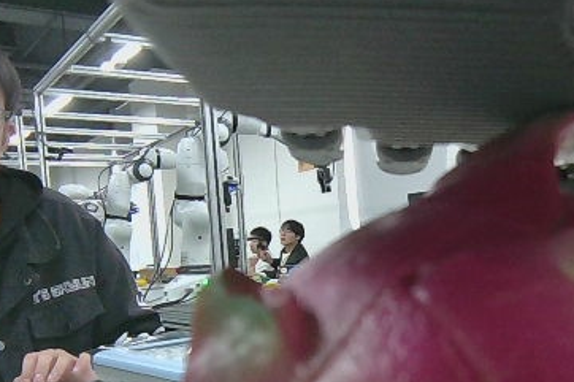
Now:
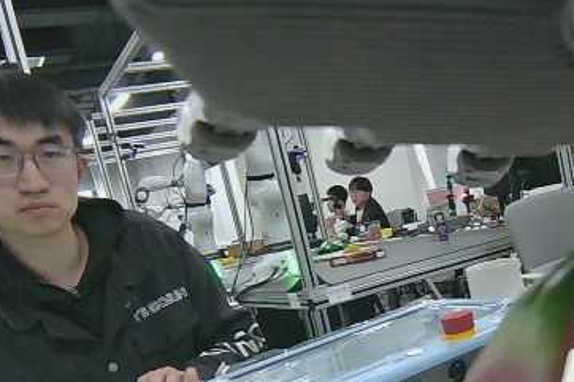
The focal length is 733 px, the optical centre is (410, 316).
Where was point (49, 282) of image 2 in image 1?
out of view
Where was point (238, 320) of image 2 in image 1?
[144, 321]
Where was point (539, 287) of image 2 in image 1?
moved
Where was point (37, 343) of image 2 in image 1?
out of view
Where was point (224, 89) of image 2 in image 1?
on the gripper
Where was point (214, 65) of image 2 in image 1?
on the gripper
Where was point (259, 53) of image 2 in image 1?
on the gripper
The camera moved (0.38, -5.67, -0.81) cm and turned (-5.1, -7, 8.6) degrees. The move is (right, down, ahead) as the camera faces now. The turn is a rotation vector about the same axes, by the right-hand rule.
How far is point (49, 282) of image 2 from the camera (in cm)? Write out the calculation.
Same point in image 1: out of view, so can't triangulate
Estimated depth ≈ 115.9 cm
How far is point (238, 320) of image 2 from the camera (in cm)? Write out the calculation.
Same point in image 1: (144, 321)
Lens distortion: small
Without the rotation = (144, 321) rotated by (5.1, 7, -8.6) degrees = (240, 289)
Parallax in y = 289 - 320 = -31 px
Pixels from centre = 289 - 316 = -27 px
Depth = (focal length * move down - pixels from centre * move ahead) / parallax = (733 * (-5.67) - (-27) * (-0.81)) / (-31) = (-4156.11 - 21.87) / (-31) = -4177.98 / (-31) = 134.8 cm
